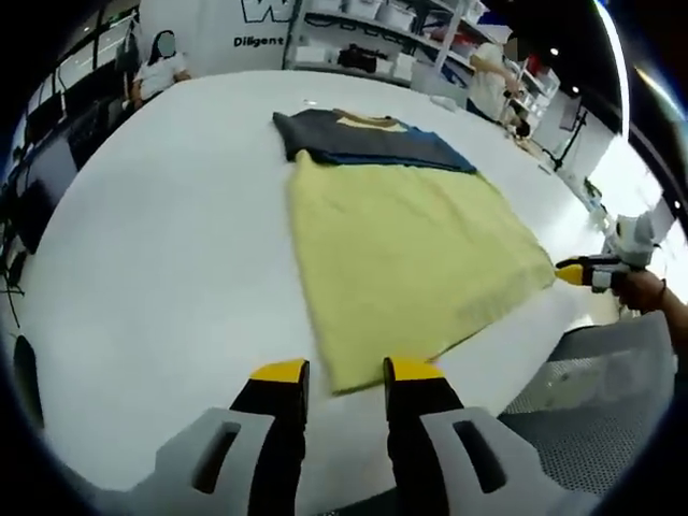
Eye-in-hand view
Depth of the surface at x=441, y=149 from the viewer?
Roughly 36.8 cm.
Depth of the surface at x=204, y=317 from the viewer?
Roughly 12.1 cm.
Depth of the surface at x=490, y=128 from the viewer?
Roughly 96.4 cm.
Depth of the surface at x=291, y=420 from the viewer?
Roughly 6.2 cm.
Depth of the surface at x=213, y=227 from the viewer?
Roughly 16.2 cm.
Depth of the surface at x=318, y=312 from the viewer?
Roughly 13.9 cm.
